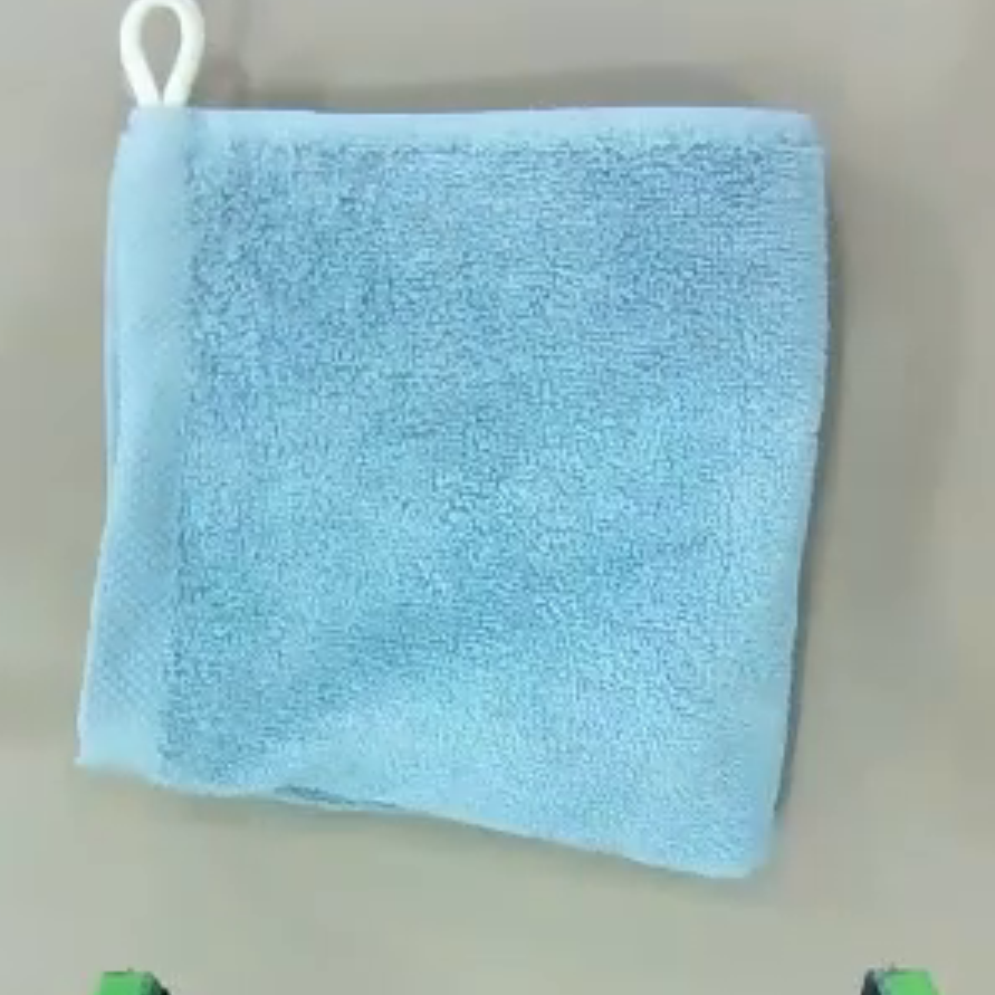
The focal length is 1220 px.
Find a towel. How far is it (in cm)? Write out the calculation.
Location: (463, 383)
Edges: (437, 817), (479, 114)
Size in the image = √((479 - 437)² + (817 - 114)²) = 704 px
Actual size ≈ 17.2 cm
Depth = focal length · actual size / size in the image = 1220 · 17.2 / 704 = 29.8 cm
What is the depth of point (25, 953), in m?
0.390
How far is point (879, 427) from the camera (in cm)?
26.0
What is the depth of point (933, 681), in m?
0.273
